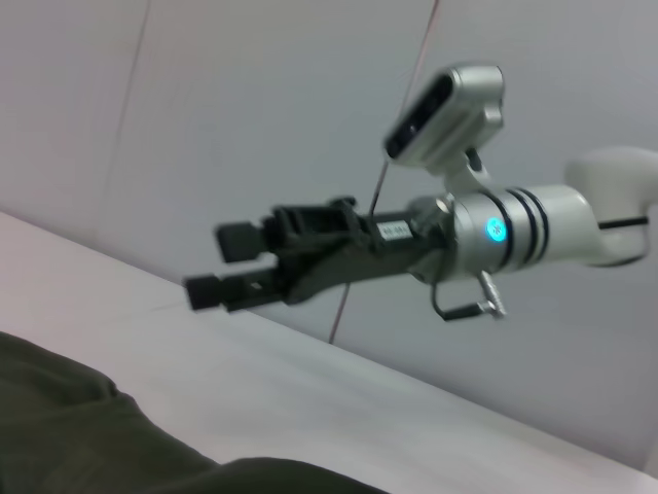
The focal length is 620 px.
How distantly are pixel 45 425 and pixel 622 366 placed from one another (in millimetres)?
635

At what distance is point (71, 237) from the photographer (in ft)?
3.070

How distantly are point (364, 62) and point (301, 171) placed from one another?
0.161 metres

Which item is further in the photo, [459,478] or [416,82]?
[416,82]

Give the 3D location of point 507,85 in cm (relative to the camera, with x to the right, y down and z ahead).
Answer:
(22.5, -20.0, 76.4)

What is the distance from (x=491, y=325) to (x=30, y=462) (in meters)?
0.568

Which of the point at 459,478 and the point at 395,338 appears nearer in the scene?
the point at 459,478

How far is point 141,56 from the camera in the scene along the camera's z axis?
2.896 feet

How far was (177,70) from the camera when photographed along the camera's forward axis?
87.1 centimetres

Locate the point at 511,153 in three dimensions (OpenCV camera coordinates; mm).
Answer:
(232, -119, 769)

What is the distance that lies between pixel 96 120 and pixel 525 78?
0.589 meters

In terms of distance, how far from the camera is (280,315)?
33.75 inches

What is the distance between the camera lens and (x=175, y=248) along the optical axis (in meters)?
0.894

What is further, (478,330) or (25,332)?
(478,330)

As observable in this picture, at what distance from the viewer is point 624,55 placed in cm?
72.9

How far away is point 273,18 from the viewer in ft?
2.723

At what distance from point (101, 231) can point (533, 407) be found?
64.0cm

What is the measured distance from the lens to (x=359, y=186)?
0.820 m

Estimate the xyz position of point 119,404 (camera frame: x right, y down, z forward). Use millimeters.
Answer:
(-146, 112, 459)

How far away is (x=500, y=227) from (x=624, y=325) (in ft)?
1.254

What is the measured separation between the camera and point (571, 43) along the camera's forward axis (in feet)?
2.435
